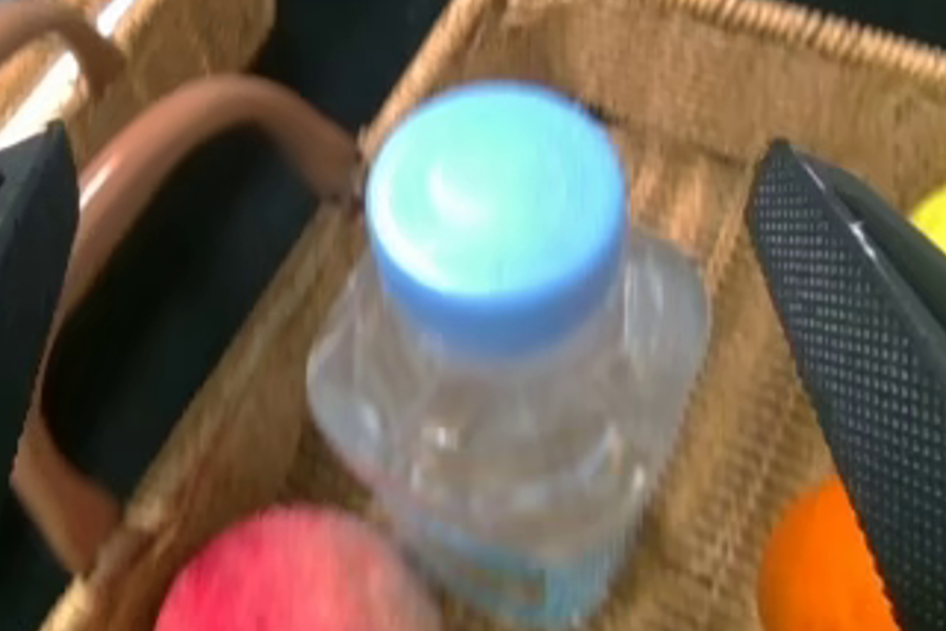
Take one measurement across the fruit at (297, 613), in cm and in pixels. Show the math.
Physical span ≈ 6.0 cm
Edges: (163, 613), (437, 613)
Span in the image = 437 − 163 = 274 px
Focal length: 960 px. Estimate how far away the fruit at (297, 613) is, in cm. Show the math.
Depth = focal length × physical span / span in the image = 960 × 6.0 / 274 = 21.0 cm
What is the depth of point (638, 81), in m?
0.305
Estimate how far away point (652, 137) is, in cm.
31.9
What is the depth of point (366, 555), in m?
0.210
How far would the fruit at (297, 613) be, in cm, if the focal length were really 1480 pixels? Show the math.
Depth = focal length × physical span / span in the image = 1480 × 6.0 / 274 = 32.4 cm
